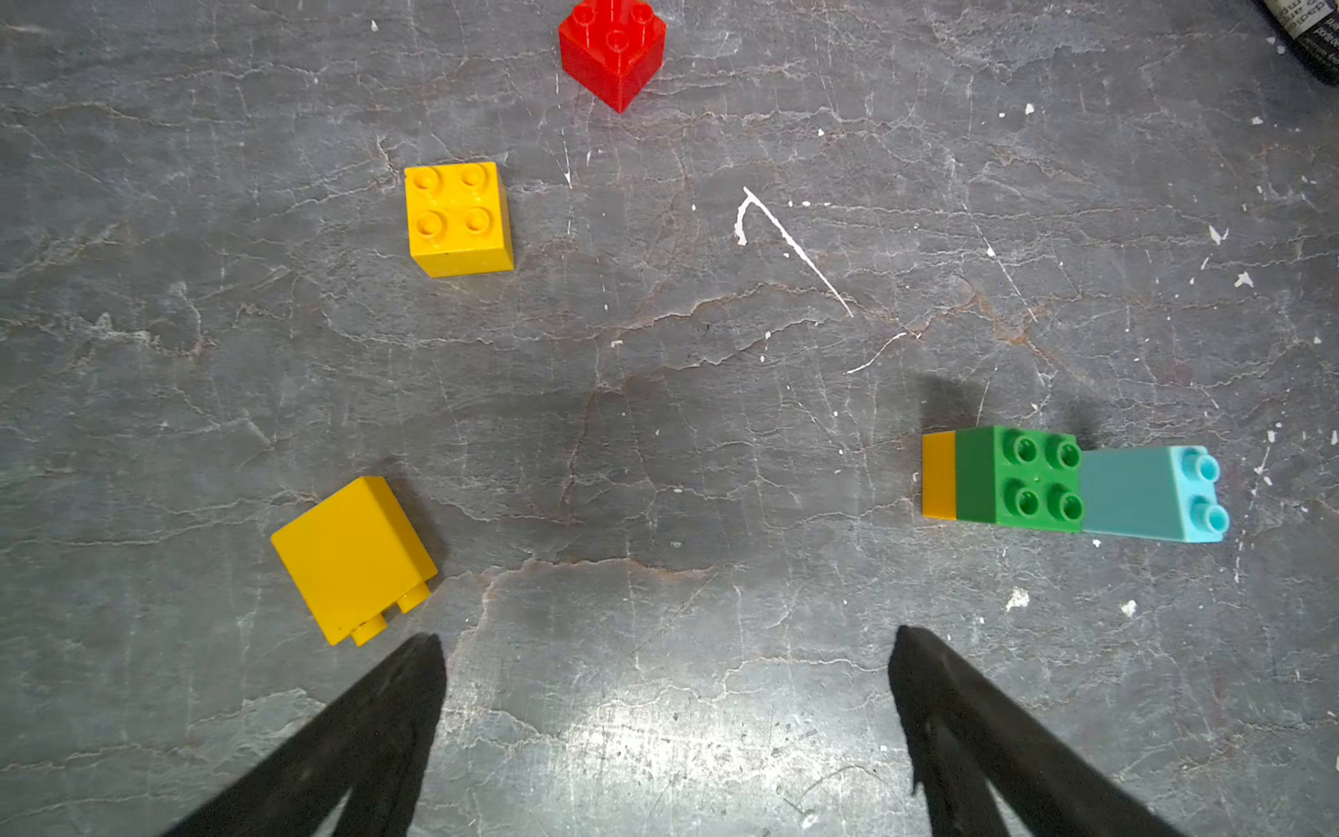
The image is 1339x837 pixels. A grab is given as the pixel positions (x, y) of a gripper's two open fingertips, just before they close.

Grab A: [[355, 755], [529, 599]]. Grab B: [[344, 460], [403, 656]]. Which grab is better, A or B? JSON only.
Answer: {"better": "B", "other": "misses"}

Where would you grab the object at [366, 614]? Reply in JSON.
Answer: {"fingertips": [[292, 612], [442, 511]]}

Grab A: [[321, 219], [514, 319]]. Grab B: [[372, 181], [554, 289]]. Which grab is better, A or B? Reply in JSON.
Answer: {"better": "B", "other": "slips"}

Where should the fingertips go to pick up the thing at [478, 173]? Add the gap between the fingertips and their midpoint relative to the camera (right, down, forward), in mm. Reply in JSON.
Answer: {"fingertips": [[390, 235], [540, 223]], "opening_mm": 55, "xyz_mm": [-77, -62, 180]}

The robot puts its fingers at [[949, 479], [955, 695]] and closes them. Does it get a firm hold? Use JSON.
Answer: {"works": false, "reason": "finger_hits_object"}

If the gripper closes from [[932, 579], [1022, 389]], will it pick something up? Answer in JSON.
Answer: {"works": true}

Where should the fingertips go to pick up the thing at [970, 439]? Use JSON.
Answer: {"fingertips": [[894, 406], [1061, 553]]}

